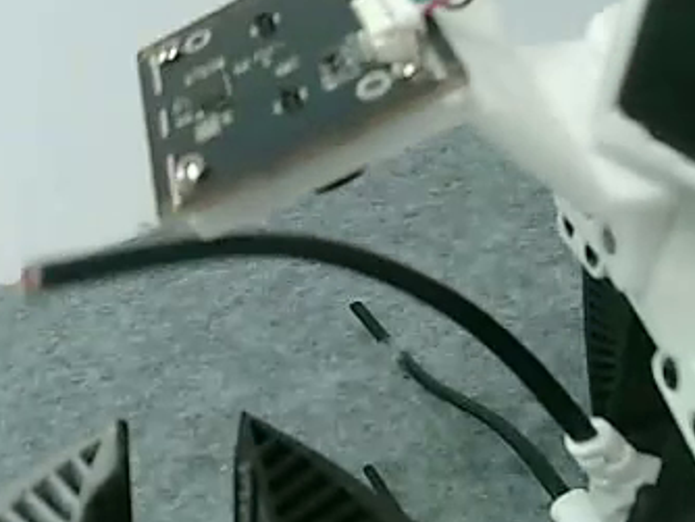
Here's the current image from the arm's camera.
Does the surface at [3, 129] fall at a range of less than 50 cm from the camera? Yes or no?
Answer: yes
